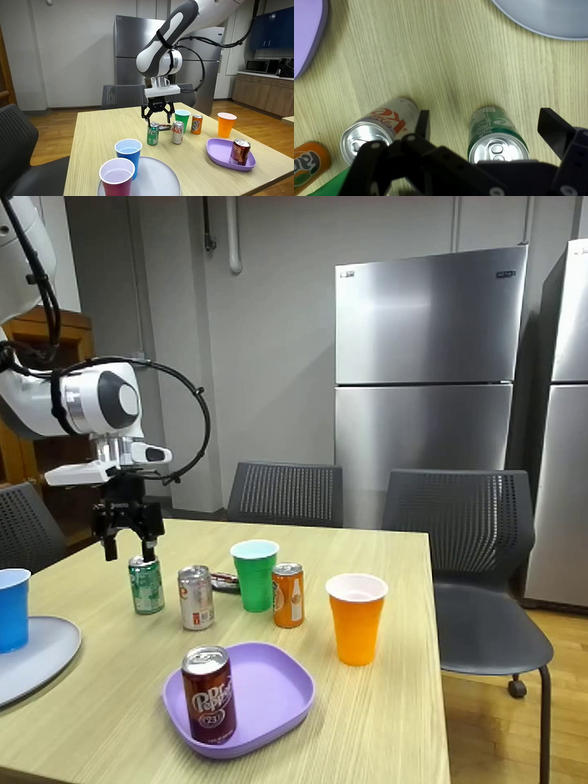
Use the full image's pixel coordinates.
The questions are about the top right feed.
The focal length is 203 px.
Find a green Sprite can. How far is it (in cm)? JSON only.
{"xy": [497, 135], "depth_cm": 18.0}
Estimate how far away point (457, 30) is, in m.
0.268
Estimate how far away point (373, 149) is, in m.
0.104
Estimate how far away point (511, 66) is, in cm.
26.8
